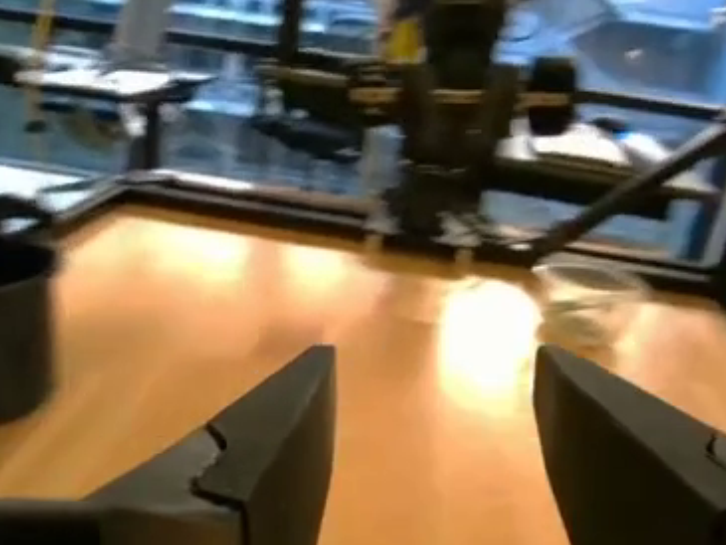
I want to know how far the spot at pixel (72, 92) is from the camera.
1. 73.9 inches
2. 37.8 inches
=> 1
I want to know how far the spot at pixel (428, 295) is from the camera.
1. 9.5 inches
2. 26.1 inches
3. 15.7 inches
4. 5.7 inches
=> 2
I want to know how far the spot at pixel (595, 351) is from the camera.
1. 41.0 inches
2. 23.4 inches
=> 2
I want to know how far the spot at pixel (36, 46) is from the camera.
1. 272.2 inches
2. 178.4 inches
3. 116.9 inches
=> 3
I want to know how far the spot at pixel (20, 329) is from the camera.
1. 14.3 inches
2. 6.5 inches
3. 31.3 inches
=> 1
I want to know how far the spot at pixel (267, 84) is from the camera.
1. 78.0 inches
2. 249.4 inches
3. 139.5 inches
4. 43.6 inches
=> 4
